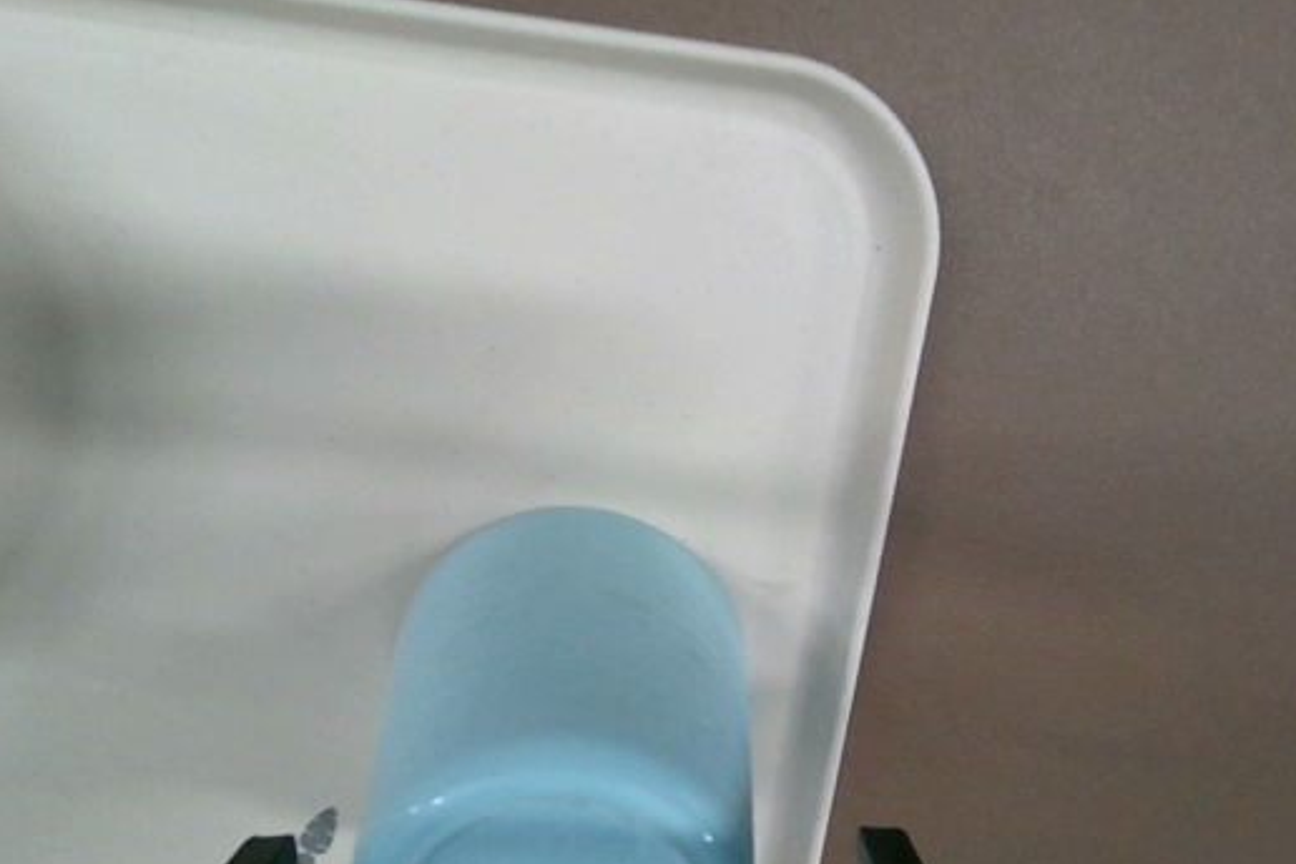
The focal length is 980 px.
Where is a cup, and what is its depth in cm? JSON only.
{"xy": [561, 779], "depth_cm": 12.4}
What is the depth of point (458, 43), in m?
0.18
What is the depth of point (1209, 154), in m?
0.19
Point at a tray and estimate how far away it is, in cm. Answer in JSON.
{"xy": [335, 249], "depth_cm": 18.5}
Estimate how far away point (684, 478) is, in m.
0.20
